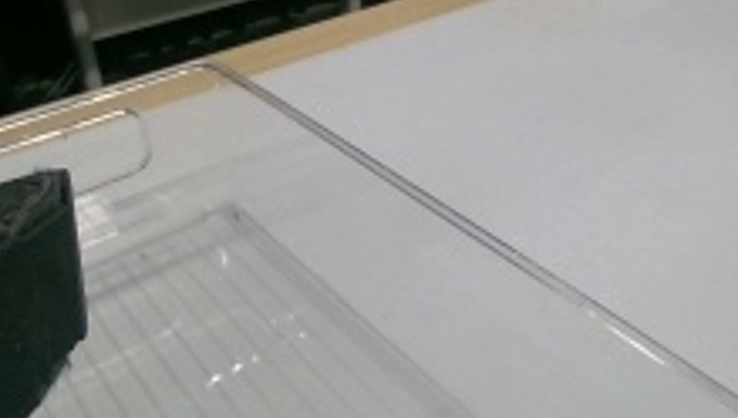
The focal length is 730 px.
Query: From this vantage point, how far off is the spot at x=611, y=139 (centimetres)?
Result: 39.9
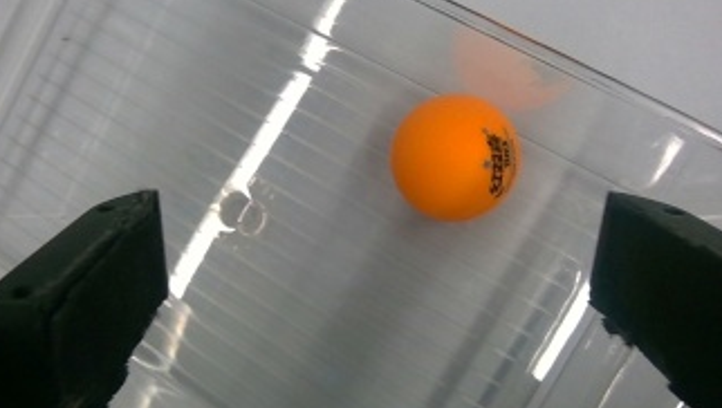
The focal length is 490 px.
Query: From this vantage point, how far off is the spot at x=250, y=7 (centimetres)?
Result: 18.9
